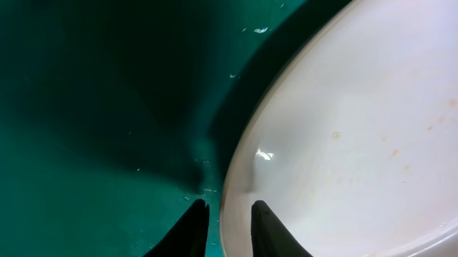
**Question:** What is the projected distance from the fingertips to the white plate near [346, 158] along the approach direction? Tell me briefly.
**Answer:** The white plate is 3.4 cm ahead.

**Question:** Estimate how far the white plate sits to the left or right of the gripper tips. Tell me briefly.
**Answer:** Something like 6.3 cm right.

